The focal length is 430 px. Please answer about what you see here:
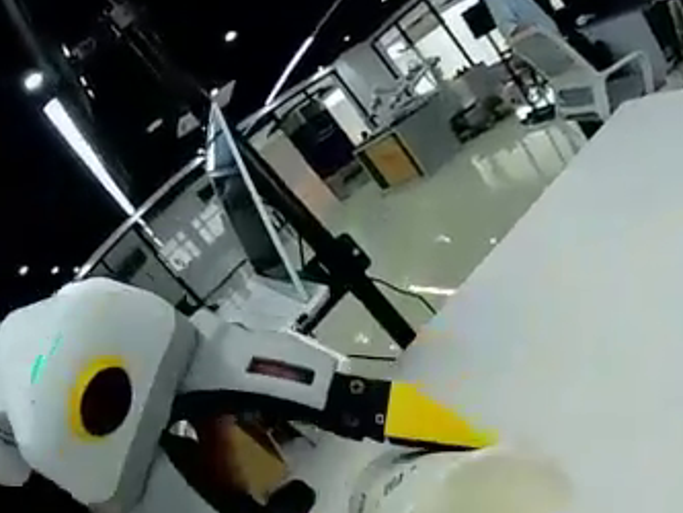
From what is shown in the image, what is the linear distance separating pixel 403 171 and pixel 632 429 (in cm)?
458.6

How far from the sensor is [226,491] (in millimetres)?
162

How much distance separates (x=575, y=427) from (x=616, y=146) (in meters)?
0.610

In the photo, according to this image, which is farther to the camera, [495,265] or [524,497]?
[495,265]

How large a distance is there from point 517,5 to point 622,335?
1870 millimetres

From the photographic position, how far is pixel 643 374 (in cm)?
27.9

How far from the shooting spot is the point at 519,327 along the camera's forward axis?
1.471 feet

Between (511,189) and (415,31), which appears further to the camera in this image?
(415,31)

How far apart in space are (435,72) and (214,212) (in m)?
3.355

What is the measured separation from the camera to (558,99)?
1.776 m

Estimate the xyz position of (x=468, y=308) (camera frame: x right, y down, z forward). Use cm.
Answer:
(17.1, 7.0, 55.9)

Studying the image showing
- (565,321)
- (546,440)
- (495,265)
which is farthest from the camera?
(495,265)

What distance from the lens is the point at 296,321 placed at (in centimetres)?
46.6

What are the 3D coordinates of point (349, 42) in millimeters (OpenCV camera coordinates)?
(-1, -3094, 5654)

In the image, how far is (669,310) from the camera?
12.11 inches

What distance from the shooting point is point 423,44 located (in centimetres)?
526.1

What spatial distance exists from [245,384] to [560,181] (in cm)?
71.3

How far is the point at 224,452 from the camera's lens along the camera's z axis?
179mm

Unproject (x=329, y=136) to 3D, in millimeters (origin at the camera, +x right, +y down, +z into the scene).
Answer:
(-205, -1641, 5735)

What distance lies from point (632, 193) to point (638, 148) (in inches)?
6.78

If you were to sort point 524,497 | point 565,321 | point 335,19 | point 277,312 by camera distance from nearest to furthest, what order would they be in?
point 524,497
point 565,321
point 277,312
point 335,19

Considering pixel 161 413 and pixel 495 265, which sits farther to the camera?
pixel 495 265

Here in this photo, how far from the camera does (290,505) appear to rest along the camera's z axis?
0.432 metres
